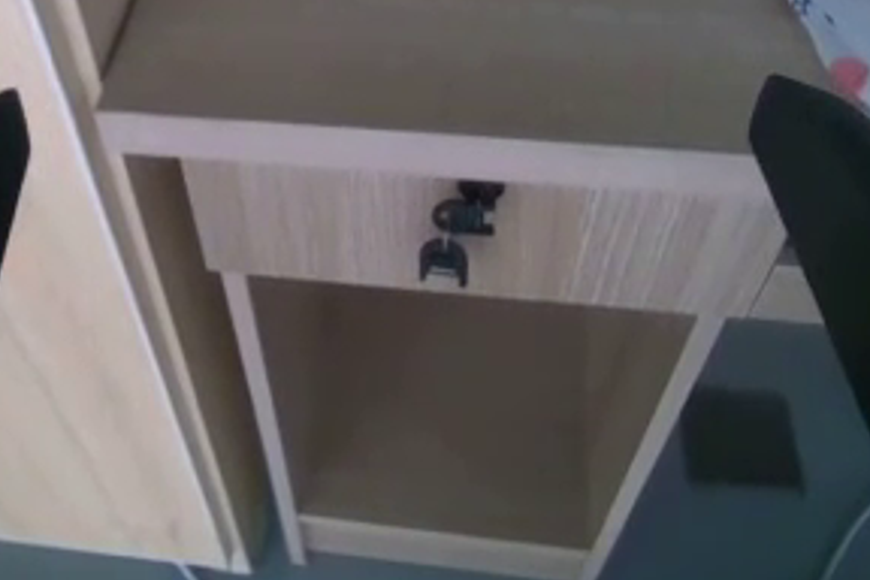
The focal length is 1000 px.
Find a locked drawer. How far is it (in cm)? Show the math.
Pixel: (584, 246)
Edge pixels: (197, 215), (772, 259)
Size in pixels = sqrt((772 - 197)**2 + (259 - 215)**2) = 577 px
True size ~ 28.1 cm
Distance from the camera = focal length * true size / size in pixels = 1000 * 28.1 / 577 = 48.7 cm
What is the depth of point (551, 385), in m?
0.926
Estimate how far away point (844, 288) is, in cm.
11.4
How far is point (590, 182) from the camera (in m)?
0.427
